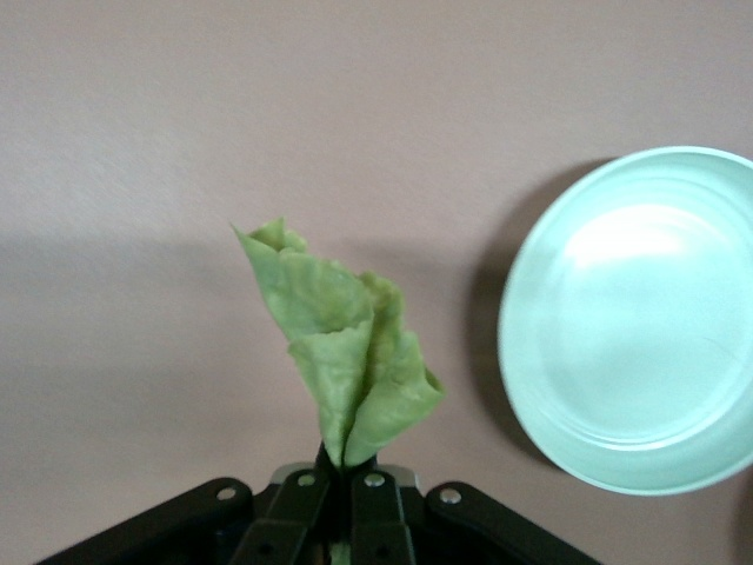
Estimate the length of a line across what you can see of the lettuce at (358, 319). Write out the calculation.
Physical span: about 3.5 cm
Edge pixels: (287, 349), (402, 301)
Span in the image = sqrt((402 - 287)^2 + (349 - 301)^2) = 125 px
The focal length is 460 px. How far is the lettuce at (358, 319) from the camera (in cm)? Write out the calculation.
Distance from the camera = focal length * physical span / span in the image = 460 * 3.5 / 125 = 12.9 cm
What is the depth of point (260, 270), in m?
0.128
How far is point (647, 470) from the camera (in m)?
0.272
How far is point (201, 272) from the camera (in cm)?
24.9
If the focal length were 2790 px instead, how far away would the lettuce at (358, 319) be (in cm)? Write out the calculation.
Distance from the camera = focal length * physical span / span in the image = 2790 * 3.5 / 125 = 78.1 cm
